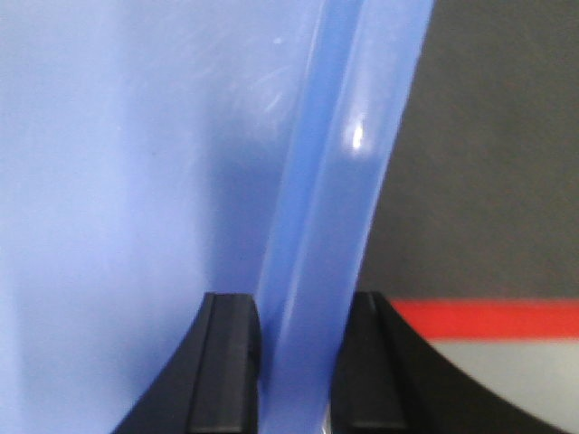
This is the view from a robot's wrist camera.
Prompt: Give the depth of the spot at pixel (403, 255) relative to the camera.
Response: About 213 mm.

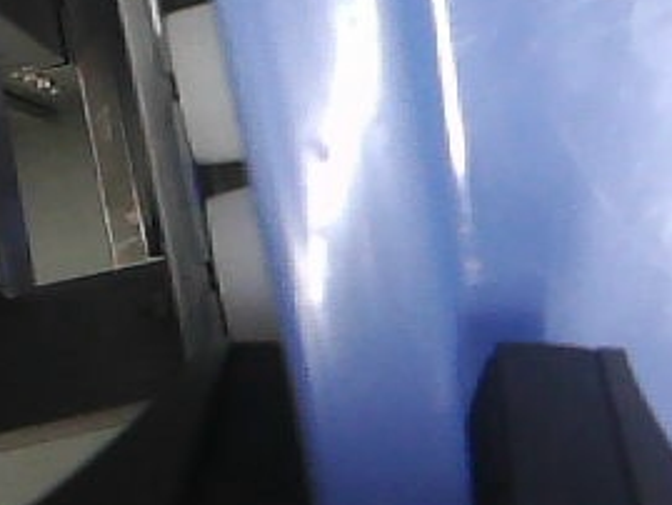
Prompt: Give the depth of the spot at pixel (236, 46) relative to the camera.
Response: About 92 mm.

